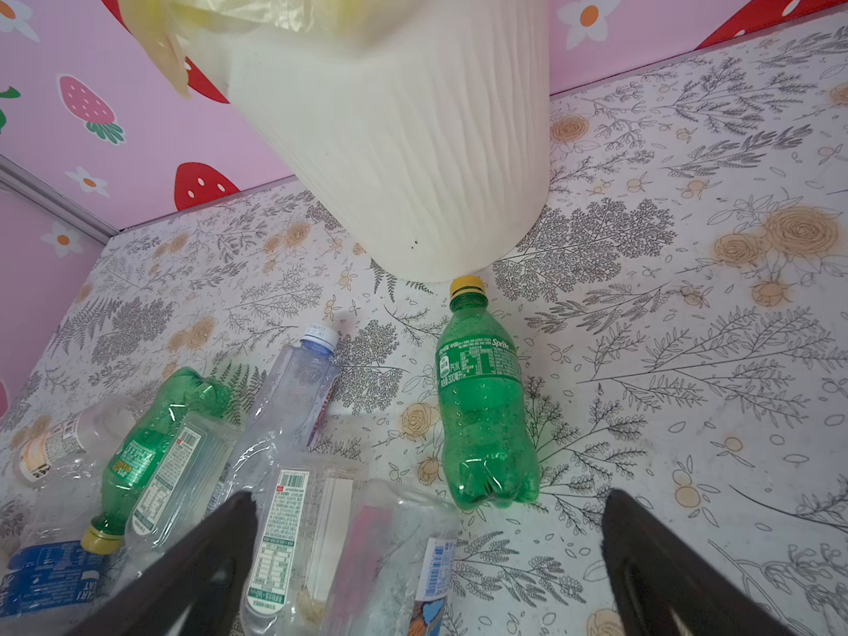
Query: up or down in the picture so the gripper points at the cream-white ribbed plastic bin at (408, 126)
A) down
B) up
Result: B
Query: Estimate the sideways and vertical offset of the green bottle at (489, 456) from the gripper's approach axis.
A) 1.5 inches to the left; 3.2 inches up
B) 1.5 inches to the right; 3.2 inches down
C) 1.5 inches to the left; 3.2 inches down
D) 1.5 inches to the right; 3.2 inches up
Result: B
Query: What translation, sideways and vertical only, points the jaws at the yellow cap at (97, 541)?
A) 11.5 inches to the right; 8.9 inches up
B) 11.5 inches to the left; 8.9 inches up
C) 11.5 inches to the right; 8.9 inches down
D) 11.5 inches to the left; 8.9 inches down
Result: D
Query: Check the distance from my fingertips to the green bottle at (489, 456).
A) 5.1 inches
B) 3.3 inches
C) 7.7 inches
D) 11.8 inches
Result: A
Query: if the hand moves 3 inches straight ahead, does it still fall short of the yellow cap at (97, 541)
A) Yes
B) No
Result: A
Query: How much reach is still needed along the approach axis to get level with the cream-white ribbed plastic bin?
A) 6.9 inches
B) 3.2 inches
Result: A
